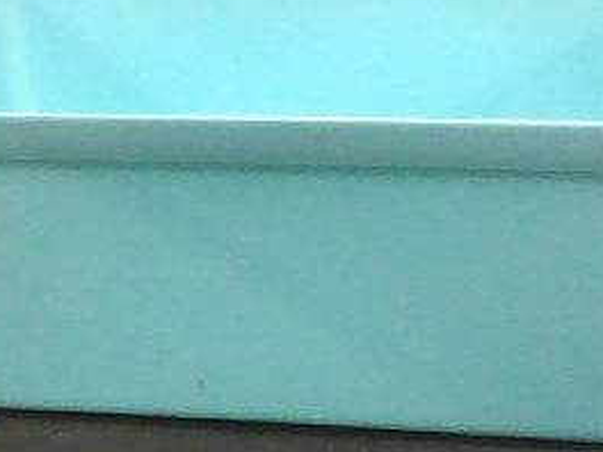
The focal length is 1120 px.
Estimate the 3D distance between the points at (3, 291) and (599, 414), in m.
0.179
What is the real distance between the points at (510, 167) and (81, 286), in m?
0.127
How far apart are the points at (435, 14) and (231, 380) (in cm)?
24.5
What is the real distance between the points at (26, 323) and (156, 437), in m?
0.053
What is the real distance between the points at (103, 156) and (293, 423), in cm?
10.0
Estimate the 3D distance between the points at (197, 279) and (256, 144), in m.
0.046
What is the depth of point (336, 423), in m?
0.339
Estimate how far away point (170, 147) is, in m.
0.307
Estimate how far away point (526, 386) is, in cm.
32.5
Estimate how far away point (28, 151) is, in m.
0.311
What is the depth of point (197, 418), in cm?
34.7
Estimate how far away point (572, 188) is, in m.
0.298
